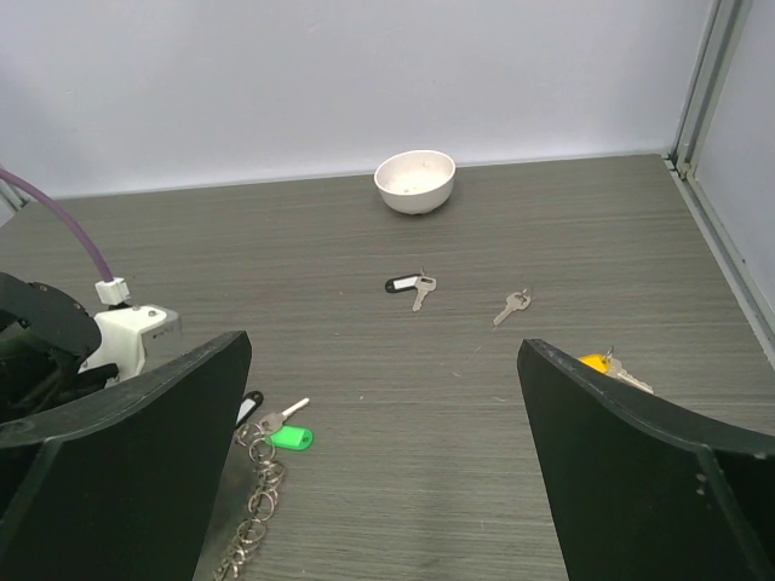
> Would nudging the green-tagged key @ <292, 438> a little to the right in the camera's view make the gap between the green-tagged key @ <292, 438> and the gripper smaller or larger?
(a) smaller
(b) larger
a
> If a robot mixed up left and right and fetched what it thought was the right one of the green-tagged key @ <292, 438> and the small silver key @ <517, 301> in this image, which would it bring, the green-tagged key @ <292, 438> or the small silver key @ <517, 301>?
(a) the small silver key
(b) the green-tagged key
b
